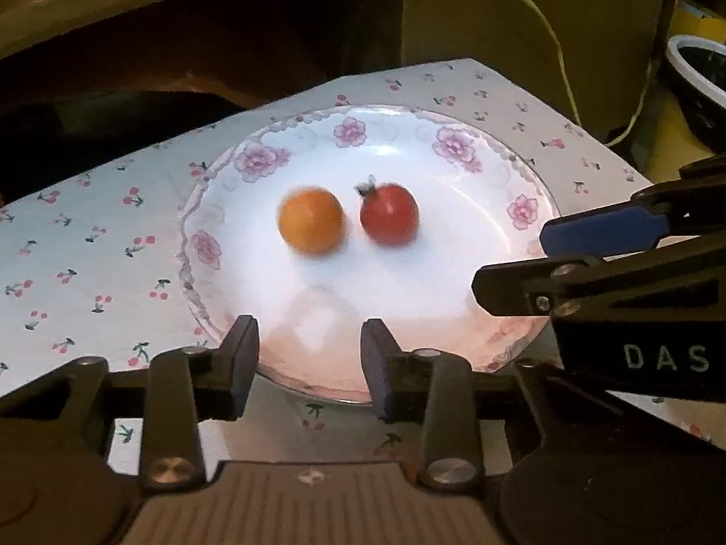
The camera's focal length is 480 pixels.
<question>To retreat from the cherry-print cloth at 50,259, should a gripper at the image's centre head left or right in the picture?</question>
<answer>Right</answer>
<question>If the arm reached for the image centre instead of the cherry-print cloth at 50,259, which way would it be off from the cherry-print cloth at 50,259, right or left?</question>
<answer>Right</answer>
